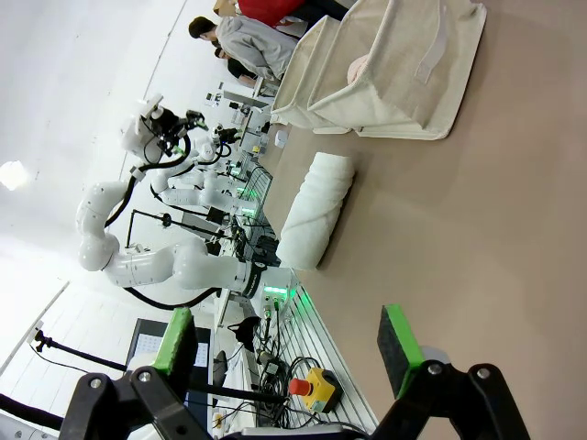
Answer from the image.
* **pixel x=184, y=40 distance from lens:** 420.8 cm
* **pixel x=565, y=138 to pixel x=299, y=368 dist:** 83.4 cm
* **farther object (pixel x=299, y=368 | pixel x=348, y=212):** pixel x=299, y=368
* **pixel x=565, y=138 z distance from camera:** 20.9 cm
